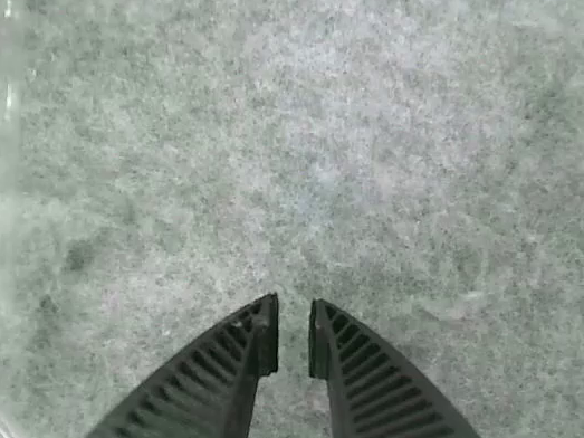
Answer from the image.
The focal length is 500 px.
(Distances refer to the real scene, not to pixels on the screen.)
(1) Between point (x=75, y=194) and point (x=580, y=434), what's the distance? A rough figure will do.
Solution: ~16 centimetres
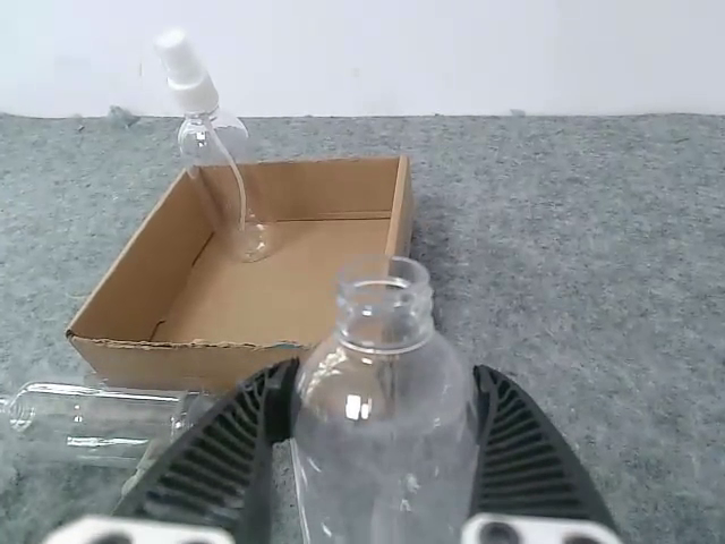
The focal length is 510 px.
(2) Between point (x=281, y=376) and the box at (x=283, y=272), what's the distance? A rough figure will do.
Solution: ~22 centimetres
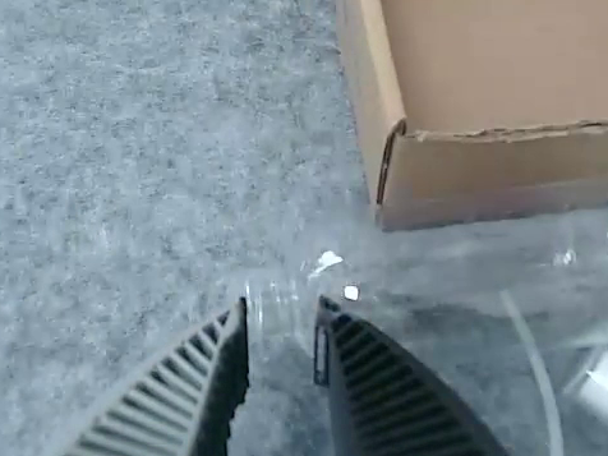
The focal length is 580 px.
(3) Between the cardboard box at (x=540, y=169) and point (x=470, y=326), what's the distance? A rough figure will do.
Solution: ~4 centimetres
